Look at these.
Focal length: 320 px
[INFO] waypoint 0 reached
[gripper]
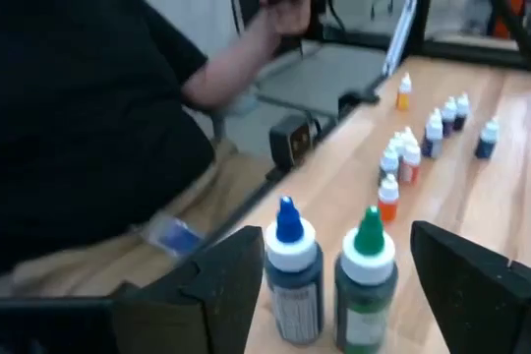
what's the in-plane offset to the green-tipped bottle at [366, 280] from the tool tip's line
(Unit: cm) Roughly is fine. Right: 2 cm / down: 5 cm.
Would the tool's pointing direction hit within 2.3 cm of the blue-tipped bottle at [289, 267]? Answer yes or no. No.
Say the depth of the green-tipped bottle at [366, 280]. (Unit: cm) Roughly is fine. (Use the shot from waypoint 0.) 16 cm.
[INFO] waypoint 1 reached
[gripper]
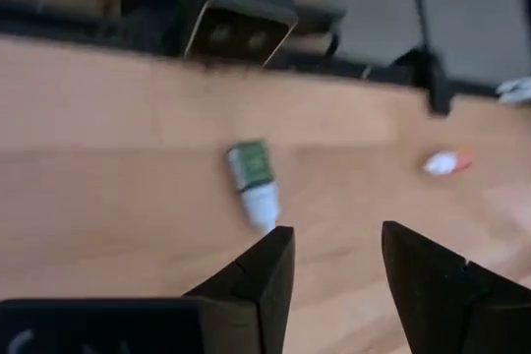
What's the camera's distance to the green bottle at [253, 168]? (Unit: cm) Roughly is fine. 16 cm.
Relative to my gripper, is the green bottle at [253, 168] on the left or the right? Left.
